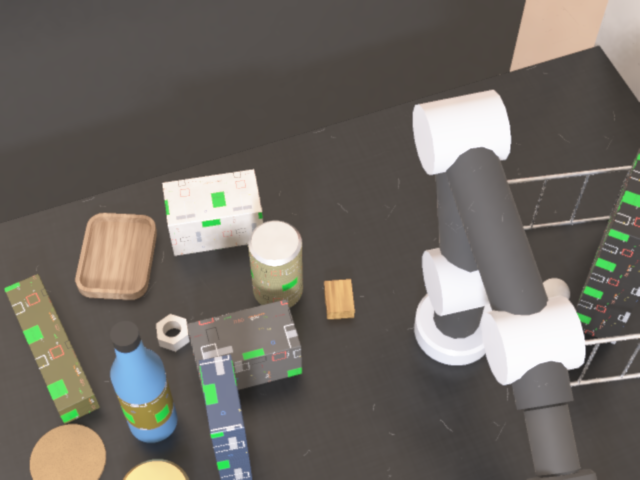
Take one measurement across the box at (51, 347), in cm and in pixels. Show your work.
Physical span ≈ 4.6 cm
Endpoints: (34, 356), (68, 340)
Apparent span = √((68 − 34)² + (356 − 340)²) = 38 px
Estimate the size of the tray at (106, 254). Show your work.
Physical span ≈ 9.8 cm
Endpoints: (82, 250), (151, 262)
Apparent span = √((151 − 82)² + (262 − 250)²) = 70 px
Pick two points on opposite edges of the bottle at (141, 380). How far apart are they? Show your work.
Physical span ≈ 5.8 cm
Endpoints: (115, 390), (164, 372)
Apparent span = √((164 − 115)² + (390 − 372)²) = 52 px
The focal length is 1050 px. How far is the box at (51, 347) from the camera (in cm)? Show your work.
Depth = focal length × physical span / apparent span = 1050 × 4.6 / 38 = 127.1 cm
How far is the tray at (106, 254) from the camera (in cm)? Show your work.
Depth = focal length × physical span / apparent span = 1050 × 9.8 / 70 = 147.0 cm
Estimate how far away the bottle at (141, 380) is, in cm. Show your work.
Depth = focal length × physical span / apparent span = 1050 × 5.8 / 52 = 117.1 cm
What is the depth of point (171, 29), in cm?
162.0
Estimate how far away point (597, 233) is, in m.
1.451
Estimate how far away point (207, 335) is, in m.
1.278
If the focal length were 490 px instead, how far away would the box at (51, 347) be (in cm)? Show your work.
Depth = focal length × physical span / apparent span = 490 × 4.6 / 38 = 59.3 cm
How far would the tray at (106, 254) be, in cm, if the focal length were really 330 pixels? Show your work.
Depth = focal length × physical span / apparent span = 330 × 9.8 / 70 = 46.2 cm
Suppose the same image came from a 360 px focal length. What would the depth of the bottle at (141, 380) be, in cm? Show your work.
Depth = focal length × physical span / apparent span = 360 × 5.8 / 52 = 40.2 cm
